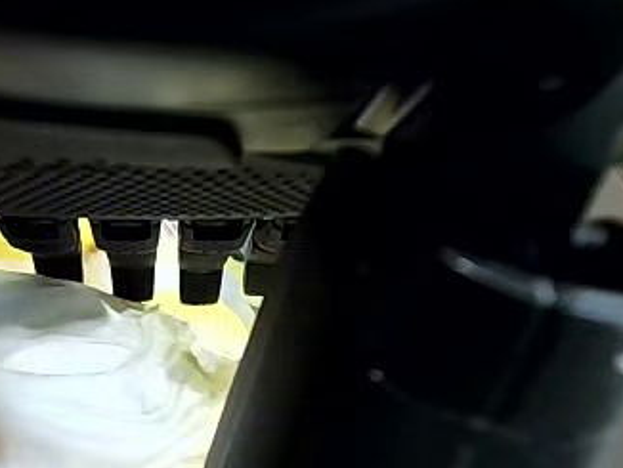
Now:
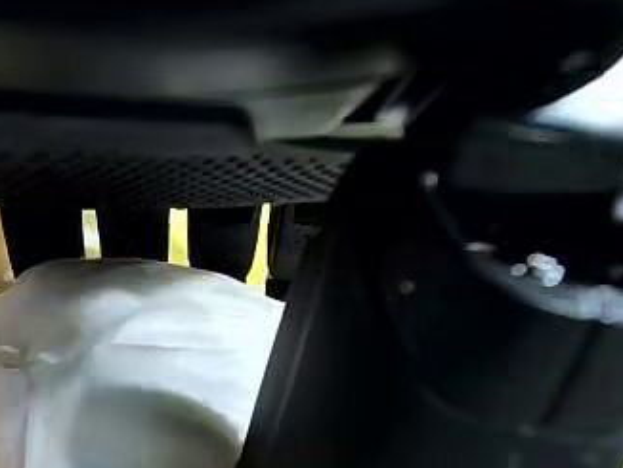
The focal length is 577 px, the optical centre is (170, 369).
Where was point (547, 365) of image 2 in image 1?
on the gripper
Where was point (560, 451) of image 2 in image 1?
on the gripper
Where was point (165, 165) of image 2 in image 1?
on the gripper
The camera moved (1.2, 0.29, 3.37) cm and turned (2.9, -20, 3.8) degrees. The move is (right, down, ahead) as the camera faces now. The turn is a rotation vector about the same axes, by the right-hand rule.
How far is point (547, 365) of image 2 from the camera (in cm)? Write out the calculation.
Same point in image 1: it moves with the camera, so can't triangulate
Depth ≈ 4.6 cm
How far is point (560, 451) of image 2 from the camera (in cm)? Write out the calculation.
Same point in image 1: it moves with the camera, so can't triangulate
Depth ≈ 5.1 cm
